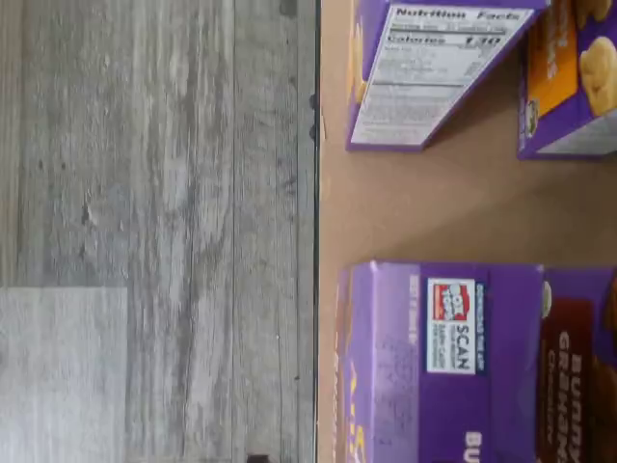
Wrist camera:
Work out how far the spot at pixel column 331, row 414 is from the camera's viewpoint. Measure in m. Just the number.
0.339
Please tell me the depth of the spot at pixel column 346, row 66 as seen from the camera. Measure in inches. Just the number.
14.3
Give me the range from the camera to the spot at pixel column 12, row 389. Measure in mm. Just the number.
417
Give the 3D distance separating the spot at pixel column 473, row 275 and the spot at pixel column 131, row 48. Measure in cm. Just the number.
36.3
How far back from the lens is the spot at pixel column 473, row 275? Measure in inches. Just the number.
6.1
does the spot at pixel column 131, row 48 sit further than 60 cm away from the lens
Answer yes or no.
no
